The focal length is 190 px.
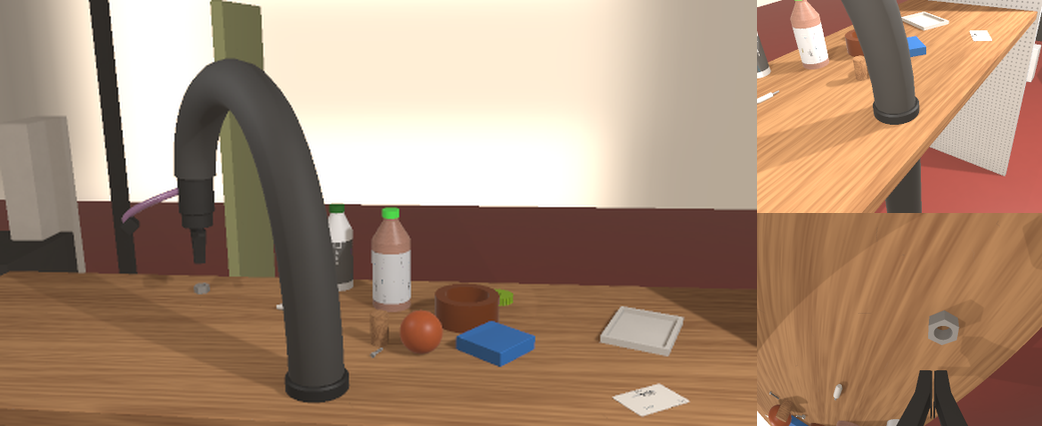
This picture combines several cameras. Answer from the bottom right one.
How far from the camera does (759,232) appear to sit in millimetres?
140

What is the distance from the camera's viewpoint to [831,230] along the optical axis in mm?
134

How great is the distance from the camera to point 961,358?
195 mm

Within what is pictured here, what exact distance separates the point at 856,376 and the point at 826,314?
10.5cm

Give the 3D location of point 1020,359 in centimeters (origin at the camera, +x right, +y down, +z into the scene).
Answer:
(98.5, 32.0, 132.3)

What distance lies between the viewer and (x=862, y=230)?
0.431ft

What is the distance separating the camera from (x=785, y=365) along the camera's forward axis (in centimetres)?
27.3

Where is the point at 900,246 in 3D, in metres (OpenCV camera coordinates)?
(0.000, -0.054, 0.134)

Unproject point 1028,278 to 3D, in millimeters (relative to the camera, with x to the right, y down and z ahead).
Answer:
(103, -35, 128)

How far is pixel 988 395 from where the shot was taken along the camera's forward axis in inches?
66.80

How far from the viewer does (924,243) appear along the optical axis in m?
0.130

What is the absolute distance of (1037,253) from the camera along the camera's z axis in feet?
0.371

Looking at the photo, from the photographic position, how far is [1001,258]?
0.124m

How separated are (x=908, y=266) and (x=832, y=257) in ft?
0.212
